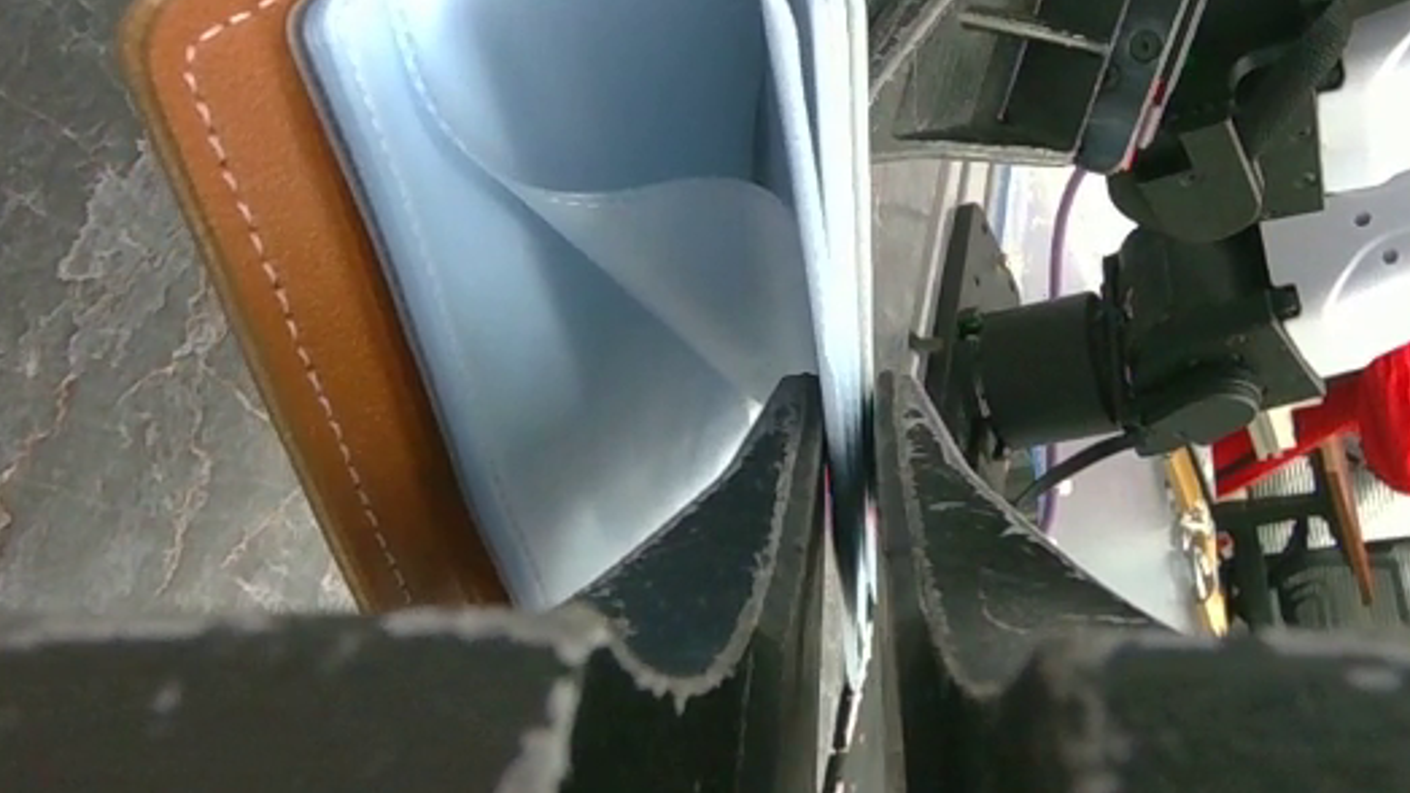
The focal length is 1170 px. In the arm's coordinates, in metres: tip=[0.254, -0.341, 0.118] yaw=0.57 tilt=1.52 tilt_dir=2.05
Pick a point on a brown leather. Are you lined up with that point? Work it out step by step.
Brown leather: pixel (238, 141)
Spot straight below the gripper: (265, 543)
Offset right in the image ≈ -0.070 m
Offset up in the image ≈ 0.003 m
Image right, in the arm's axes = (cos(yaw), sin(yaw)) = (cos(0.57), sin(0.57)) = (0.842, 0.540)
Image up, in the arm's axes = (-sin(yaw), cos(yaw)) = (-0.540, 0.842)
Move = offset right × image right + offset up × image up = -0.070 × (0.842, 0.540) + 0.003 × (-0.540, 0.842) = (-0.061, -0.035) m
Target = tip + move = (0.254, -0.341) + (-0.061, -0.035) = (0.193, -0.376) m
Length of the move = √((-0.061)² + (-0.035)²) = 0.070 m
Lined up (within 0.02 m)? 0.070 ≥ 0.02, so no
